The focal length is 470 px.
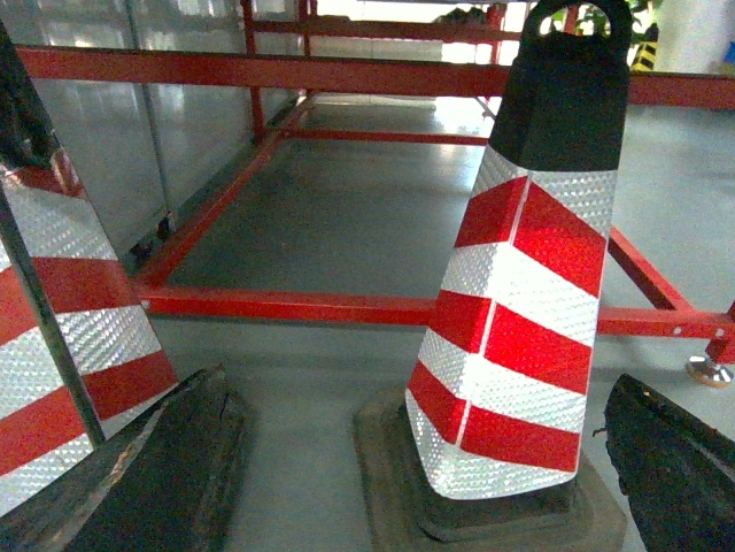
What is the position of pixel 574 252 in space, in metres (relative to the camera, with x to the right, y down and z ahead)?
(0.195, -0.034, 0.461)

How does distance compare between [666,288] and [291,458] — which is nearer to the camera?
[291,458]

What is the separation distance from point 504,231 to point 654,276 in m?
0.738

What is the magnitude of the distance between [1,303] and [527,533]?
0.654 metres

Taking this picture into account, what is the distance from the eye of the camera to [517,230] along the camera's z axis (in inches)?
17.42

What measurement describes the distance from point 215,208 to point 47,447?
2.867 feet

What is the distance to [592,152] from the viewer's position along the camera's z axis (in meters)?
0.422

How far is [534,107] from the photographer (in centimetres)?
40.8

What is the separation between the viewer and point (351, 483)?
0.701 m

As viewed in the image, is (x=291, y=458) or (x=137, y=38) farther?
(x=137, y=38)

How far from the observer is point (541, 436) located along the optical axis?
0.560m

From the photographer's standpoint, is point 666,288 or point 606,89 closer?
point 606,89

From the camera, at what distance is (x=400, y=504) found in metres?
0.653

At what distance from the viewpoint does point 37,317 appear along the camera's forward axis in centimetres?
39.6

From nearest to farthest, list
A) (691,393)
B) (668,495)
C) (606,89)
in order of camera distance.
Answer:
(668,495), (606,89), (691,393)

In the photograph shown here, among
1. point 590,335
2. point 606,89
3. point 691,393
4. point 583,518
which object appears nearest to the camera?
point 606,89

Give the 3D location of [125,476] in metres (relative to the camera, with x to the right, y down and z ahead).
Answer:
(-0.037, 0.028, 0.068)

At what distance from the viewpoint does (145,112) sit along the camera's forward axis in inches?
44.90

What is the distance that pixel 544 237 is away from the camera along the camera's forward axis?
0.447 meters

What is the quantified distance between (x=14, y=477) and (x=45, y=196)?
298 millimetres

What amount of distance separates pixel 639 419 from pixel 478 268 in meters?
0.413

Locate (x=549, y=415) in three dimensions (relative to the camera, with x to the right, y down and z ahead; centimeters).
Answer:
(20.3, 15.4, 54.9)

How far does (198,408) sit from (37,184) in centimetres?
44.6
